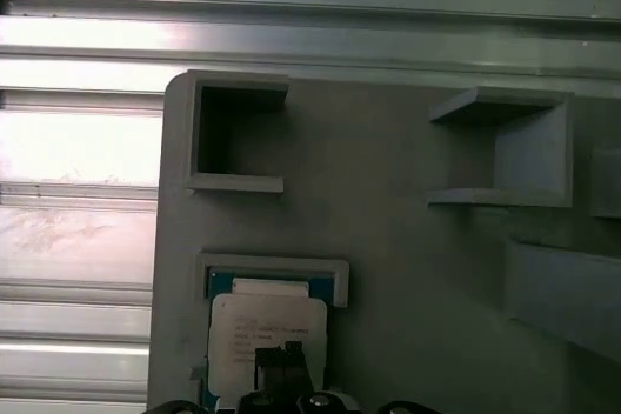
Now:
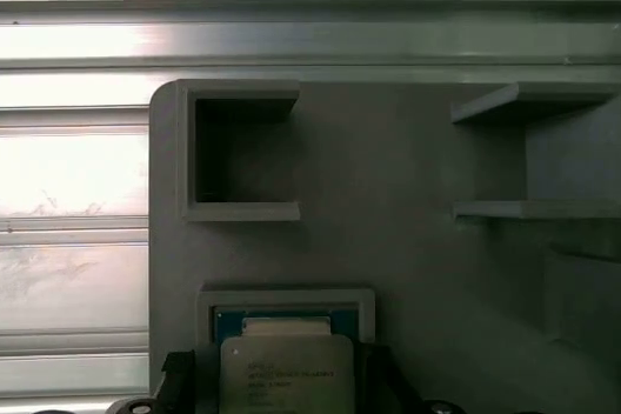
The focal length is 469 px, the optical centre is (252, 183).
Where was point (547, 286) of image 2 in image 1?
[507, 271]
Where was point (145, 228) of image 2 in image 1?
[155, 200]
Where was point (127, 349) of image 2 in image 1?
[135, 303]
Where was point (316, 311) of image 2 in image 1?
[298, 276]
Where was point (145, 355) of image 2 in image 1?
[149, 308]
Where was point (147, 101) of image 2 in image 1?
[164, 89]
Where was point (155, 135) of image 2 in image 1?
[167, 117]
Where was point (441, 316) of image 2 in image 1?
[410, 291]
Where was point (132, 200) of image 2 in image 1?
[145, 174]
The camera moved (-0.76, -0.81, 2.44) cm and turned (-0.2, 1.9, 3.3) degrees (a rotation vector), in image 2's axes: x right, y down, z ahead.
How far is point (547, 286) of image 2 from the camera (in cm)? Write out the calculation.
In image 1: (507, 271)
Lens distortion: small
Corrected for the turn = (507, 271) rotated by (0.2, -1.9, -3.3) degrees = (492, 254)
Disparity in x = 492 − 547 = -55 px
Pixels from centre = 492 − 252 = 240 px
Depth = (focal length × move right − pixels from centre × move ahead) / disparity = (469 × (-0.76) − 240 × 2.44) / (-55) = (-356.44 − 585.6) / (-55) = -942.04 / (-55) = 17.1 cm
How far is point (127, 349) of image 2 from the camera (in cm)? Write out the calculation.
In image 1: (135, 303)
Lens distortion: small
Corrected for the turn = (135, 303) rotated by (0.2, -1.9, -3.3) degrees = (126, 309)
Disparity in y = 309 − 349 = -40 px
Pixels from centre = 309 − 183 = 126 px
Depth = (focal length × move down − pixels from centre × move ahead) / disparity = (469 × (-0.81) − 126 × 2.44) / (-40) = (-379.89 − 307.44) / (-40) = -687.33 / (-40) = 17.2 cm
